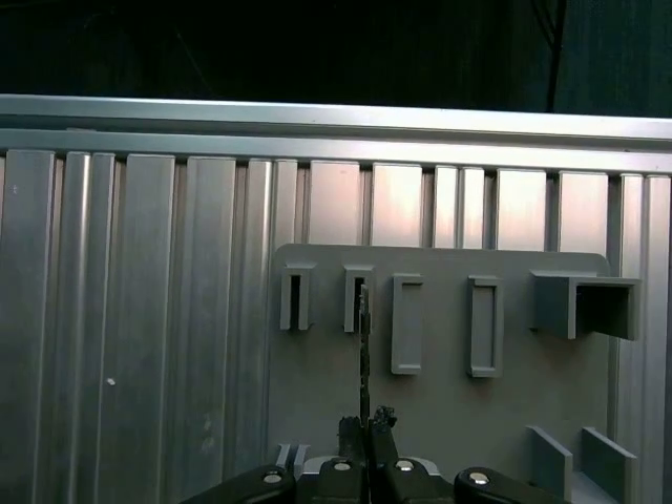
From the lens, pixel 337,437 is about 25.4 cm away.
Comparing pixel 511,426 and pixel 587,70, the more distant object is pixel 587,70.
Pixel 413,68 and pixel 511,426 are 103.2 cm apart.
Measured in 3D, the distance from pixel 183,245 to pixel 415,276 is 14.6 cm.
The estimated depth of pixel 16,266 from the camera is 26.4 cm.
